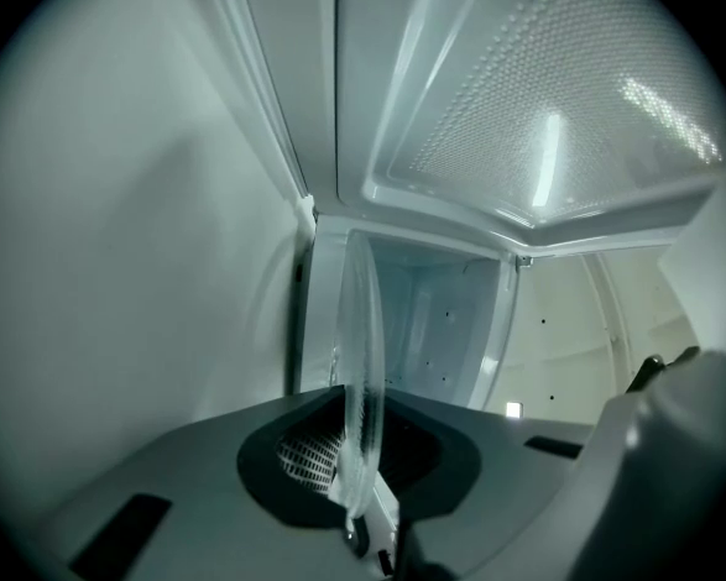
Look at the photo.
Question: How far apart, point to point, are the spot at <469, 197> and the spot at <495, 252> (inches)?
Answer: 4.0 in

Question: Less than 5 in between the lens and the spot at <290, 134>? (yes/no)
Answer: yes

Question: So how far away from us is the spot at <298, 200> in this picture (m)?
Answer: 0.152 m

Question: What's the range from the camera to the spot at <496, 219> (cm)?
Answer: 12.4 cm

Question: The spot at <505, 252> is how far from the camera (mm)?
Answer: 176 mm

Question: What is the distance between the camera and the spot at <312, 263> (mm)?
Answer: 159 mm

